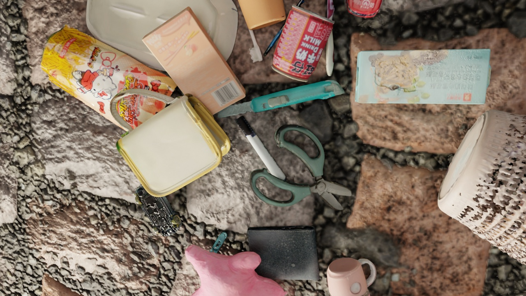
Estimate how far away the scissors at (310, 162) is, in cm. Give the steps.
Edges: (252, 189), (349, 189)
True size parallel to the image plane ≈ 15.7 cm
Size in the image = 349 − 252 = 97 px
Focal length ≈ 380 px
Depth = focal length × true size / size in the image = 380 × 15.7 / 97 = 61.5 cm
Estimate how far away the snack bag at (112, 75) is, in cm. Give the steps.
Edges: (45, 45), (164, 107)
True size parallel to the image plane ≈ 22.6 cm
Size in the image = √((164 − 45)² + (107 − 45)²) = 134 px
Depth = focal length × true size / size in the image = 380 × 22.6 / 134 = 64.1 cm
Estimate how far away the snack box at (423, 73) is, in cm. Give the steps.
Edges: (356, 76), (490, 76)
True size parallel to the image plane ≈ 19.2 cm
Size in the image = 490 − 356 = 134 px
Depth = focal length × true size / size in the image = 380 × 19.2 / 134 = 54.4 cm
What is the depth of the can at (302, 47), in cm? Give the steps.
Edges: (314, 13), (288, 77)
True size parallel to the image plane ≈ 10.2 cm
Size in the image = √((314 − 288)² + (77 − 13)²) = 69 px
Depth = focal length × true size / size in the image = 380 × 10.2 / 69 = 56.2 cm
